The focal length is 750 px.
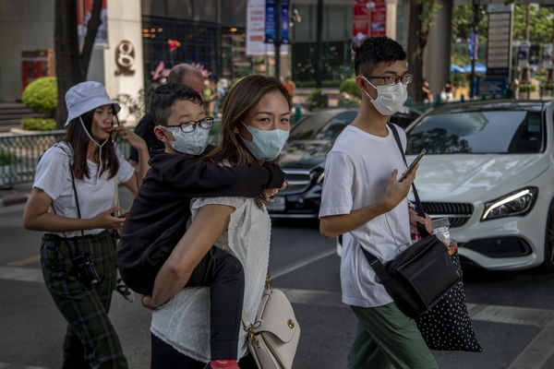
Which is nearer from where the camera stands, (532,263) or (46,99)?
(532,263)

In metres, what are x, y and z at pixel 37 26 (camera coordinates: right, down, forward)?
(-9.88, -6.53, 30.88)

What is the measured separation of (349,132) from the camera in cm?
331

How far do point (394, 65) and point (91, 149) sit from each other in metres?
1.71

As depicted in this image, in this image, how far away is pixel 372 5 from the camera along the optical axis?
2108 centimetres

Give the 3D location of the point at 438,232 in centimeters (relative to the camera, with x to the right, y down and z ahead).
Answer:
(73, 22, 338)

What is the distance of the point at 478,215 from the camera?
21.7ft

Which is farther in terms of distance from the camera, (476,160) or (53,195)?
(476,160)

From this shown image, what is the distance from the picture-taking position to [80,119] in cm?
403

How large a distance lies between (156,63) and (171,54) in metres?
1.30

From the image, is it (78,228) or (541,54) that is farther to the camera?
(541,54)

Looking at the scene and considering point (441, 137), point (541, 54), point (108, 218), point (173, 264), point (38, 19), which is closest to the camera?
point (173, 264)

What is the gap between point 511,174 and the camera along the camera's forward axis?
688 cm

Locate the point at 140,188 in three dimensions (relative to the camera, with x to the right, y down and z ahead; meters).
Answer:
(-0.46, 0.01, 2.54)

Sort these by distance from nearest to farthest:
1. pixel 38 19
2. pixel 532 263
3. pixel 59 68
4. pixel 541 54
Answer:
pixel 532 263
pixel 59 68
pixel 38 19
pixel 541 54

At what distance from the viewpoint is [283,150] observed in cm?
1122

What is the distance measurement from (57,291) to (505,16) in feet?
111

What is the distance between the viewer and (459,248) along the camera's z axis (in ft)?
22.0

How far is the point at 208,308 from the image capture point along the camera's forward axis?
2.48 metres

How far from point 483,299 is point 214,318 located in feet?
15.0

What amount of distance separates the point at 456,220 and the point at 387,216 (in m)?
3.69

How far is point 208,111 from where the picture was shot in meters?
24.5

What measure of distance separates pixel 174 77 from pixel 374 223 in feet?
8.72
